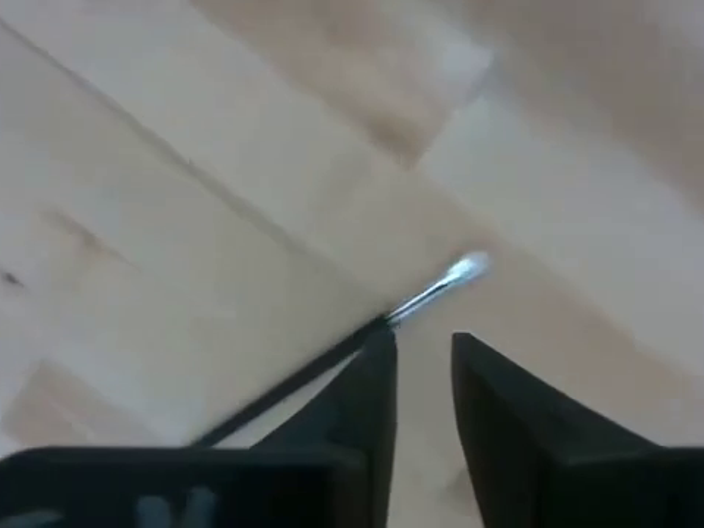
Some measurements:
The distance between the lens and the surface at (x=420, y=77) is six inches.
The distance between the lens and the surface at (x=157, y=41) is six inches.
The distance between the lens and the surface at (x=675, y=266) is six inches.
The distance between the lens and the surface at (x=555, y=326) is six inches.
